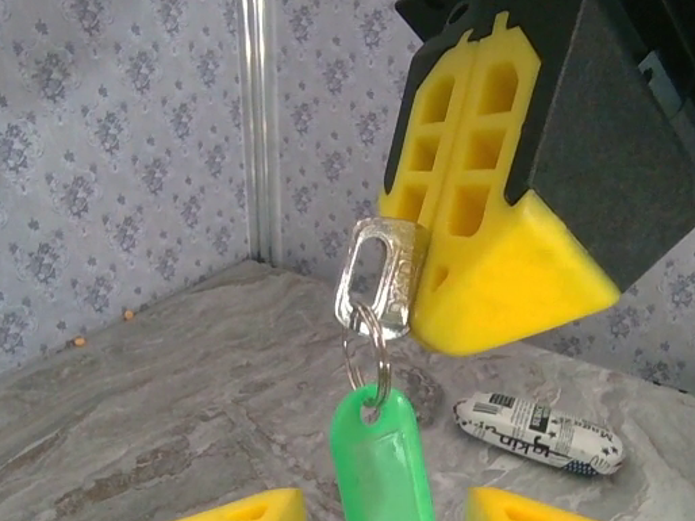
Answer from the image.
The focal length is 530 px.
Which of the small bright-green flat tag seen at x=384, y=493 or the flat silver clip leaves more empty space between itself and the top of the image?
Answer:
the small bright-green flat tag
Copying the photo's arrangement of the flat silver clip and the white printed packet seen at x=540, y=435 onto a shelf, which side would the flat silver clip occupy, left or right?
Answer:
left
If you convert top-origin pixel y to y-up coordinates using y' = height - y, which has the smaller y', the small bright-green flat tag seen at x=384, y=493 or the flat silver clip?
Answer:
the small bright-green flat tag
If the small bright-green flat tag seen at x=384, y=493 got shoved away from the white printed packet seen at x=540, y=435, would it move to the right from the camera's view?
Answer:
no
